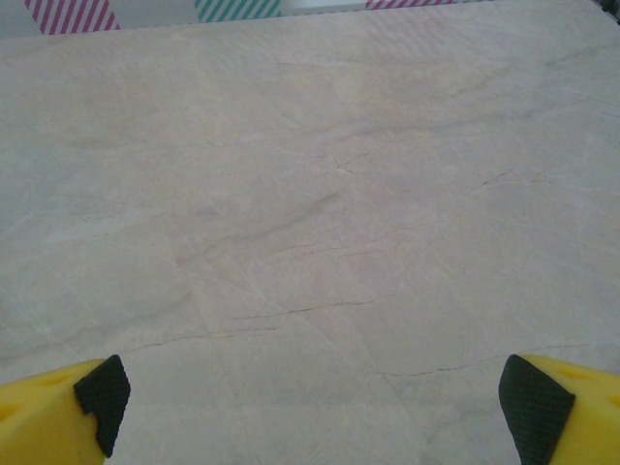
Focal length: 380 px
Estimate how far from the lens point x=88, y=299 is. About 186 mm
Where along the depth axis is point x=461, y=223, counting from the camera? About 198 mm
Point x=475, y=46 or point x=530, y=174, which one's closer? Point x=530, y=174
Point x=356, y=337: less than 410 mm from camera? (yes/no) Yes
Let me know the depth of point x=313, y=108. About 271 mm
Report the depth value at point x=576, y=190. About 206 mm
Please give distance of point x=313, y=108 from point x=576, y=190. About 170 mm
